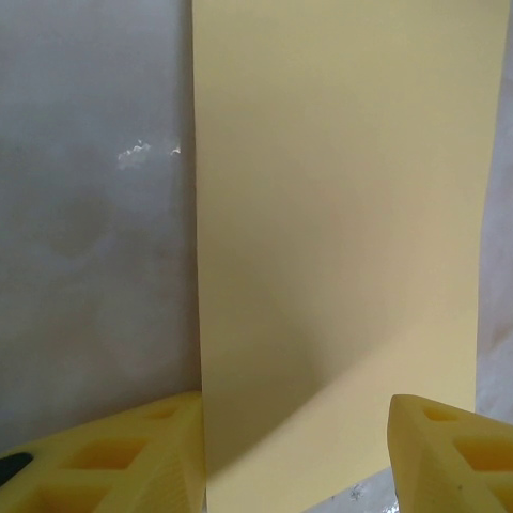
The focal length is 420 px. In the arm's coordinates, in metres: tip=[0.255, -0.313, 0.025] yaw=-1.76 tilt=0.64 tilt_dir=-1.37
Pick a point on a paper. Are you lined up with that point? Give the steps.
Paper: at (345, 112)
Spot straight below the gripper: (277, 393)
Offset right in the picture ≈ 0.019 m
Offset up in the picture ≈ 0.066 m
Picture right, in the arm's axes = (cos(yaw), sin(yaw)) = (cos(-1.76), sin(-1.76)) = (-0.188, -0.982)
Picture up, in the arm's axes = (-sin(yaw), cos(yaw)) = (0.982, -0.188)
Move = offset right × picture right + offset up × picture up = 0.019 × (-0.188, -0.982) + 0.066 × (0.982, -0.188) = (0.061, -0.031) m
New position = tip + move = (0.255, -0.313) + (0.061, -0.031) = (0.316, -0.344) m
Distance to move = √(0.061² + (-0.031)²) = 0.068 m
Lined up (within 0.02 m)? 0.068 ≥ 0.02, so no
